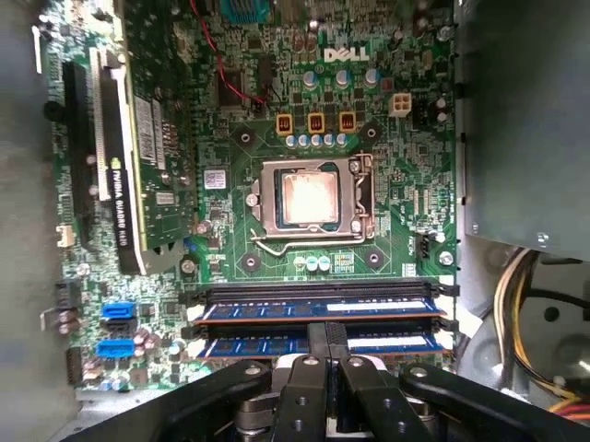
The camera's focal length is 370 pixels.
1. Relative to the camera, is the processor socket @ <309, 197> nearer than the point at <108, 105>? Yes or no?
no
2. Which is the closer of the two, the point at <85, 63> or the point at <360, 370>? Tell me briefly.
The point at <360, 370> is closest.
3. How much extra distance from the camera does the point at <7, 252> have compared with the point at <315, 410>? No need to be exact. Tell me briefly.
Around 4 inches, I think.
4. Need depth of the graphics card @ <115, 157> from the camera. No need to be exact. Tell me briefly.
Estimated at 6 inches.
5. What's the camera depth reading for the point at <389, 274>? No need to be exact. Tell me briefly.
The depth is 9 inches.
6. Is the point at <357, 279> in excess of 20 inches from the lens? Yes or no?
no
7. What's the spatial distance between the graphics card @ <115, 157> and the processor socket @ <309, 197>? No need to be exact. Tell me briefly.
I get 4 inches.
